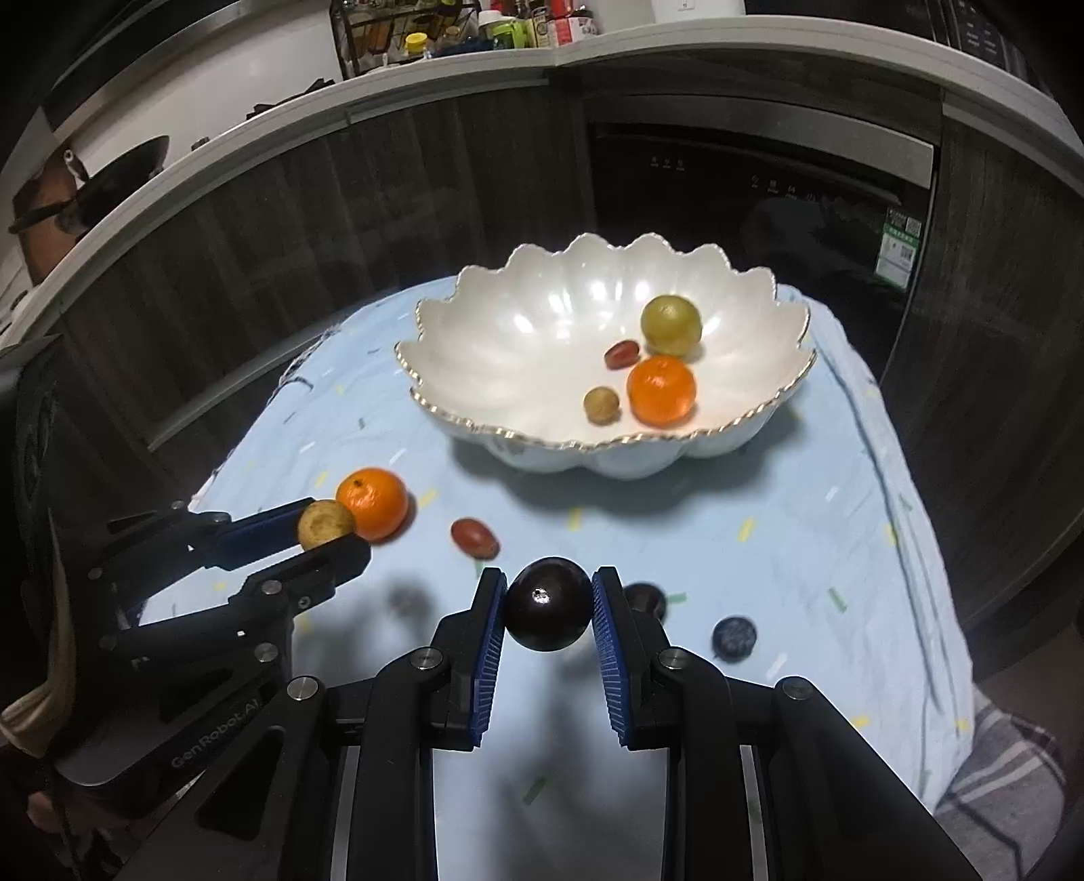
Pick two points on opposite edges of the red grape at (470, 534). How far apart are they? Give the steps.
Physical size ≈ 2.9 cm
Endpoints: (456, 520), (494, 558)
Apparent size = √((494 - 456)² + (558 - 520)²) = 54 px
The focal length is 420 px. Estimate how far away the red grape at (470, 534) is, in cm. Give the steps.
Distance from the camera = focal length × physical size / apparent size = 420 × 2.9 / 54 = 22.6 cm
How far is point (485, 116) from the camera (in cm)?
51.5
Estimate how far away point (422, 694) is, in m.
0.068
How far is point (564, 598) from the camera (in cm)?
10.9
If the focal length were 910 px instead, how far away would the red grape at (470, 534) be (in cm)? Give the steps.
Distance from the camera = focal length × physical size / apparent size = 910 × 2.9 / 54 = 48.9 cm
